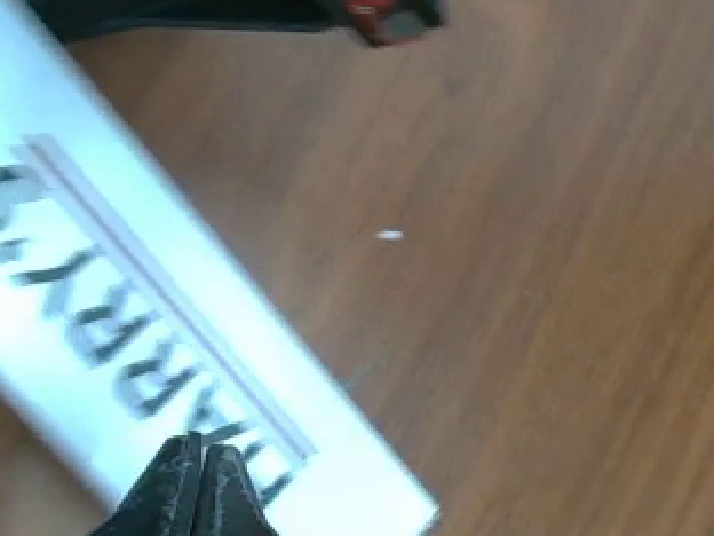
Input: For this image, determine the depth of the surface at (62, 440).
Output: 7.1 in.
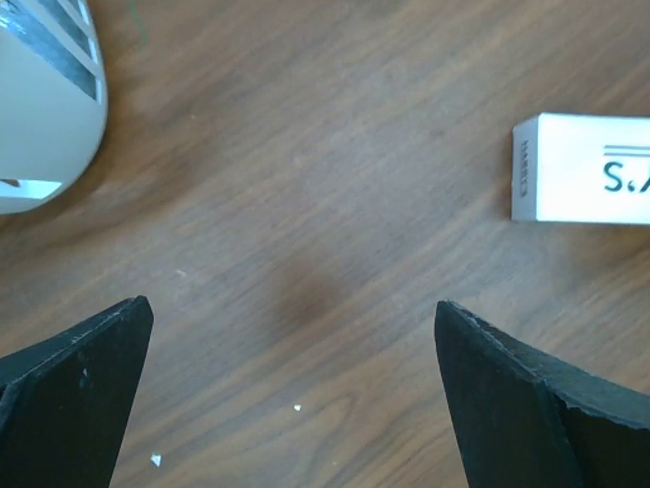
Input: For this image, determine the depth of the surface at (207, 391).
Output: 11.3 in.
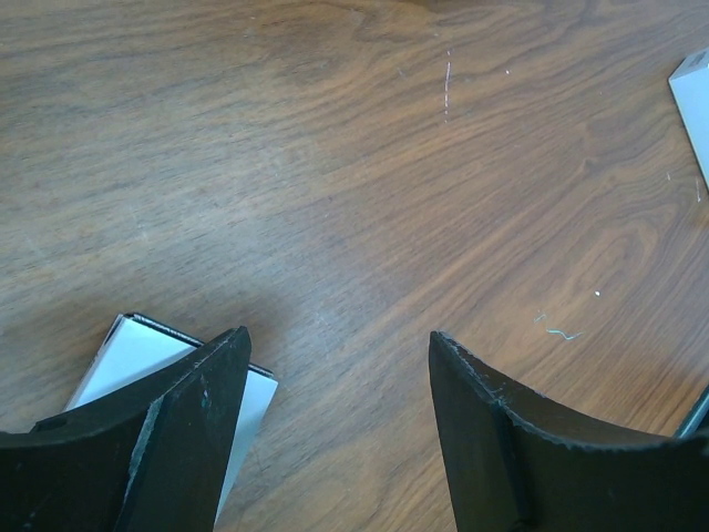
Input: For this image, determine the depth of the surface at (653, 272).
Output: 14.7 in.
